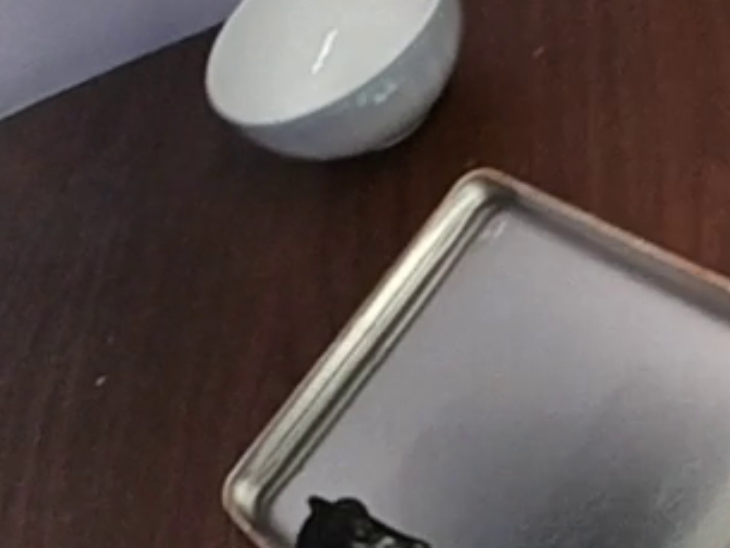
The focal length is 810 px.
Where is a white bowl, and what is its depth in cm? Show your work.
Pixel: (333, 61)
Endpoints: (207, 93), (461, 8)
Apparent size = √((461 − 207)² + (93 − 8)²) = 268 px
Physical size ≈ 11.7 cm
Depth = focal length × physical size ÷ apparent size = 810 × 11.7 ÷ 268 = 35.4 cm
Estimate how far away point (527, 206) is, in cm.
31.5
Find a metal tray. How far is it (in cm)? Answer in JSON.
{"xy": [551, 398], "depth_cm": 27.1}
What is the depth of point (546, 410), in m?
0.27
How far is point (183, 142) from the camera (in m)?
0.45
